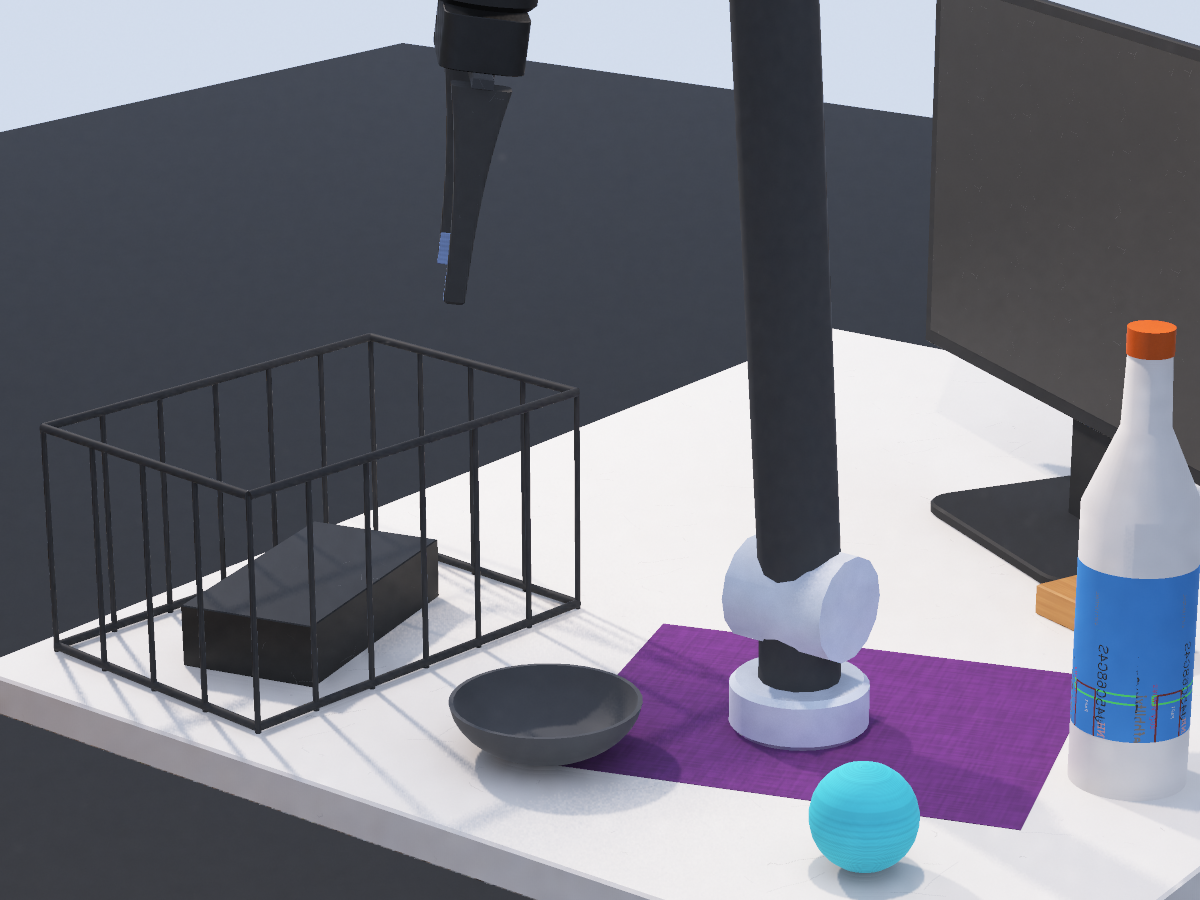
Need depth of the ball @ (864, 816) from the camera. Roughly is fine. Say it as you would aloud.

one hundred seventy-seven centimetres

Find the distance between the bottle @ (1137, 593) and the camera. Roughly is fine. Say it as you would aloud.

one hundred eighty-five centimetres

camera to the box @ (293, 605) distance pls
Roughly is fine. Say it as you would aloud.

two hundred ten centimetres

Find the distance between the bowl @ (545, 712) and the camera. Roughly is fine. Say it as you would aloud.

two hundred two centimetres

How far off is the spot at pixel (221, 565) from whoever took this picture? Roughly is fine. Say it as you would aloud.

two hundred twenty-five centimetres

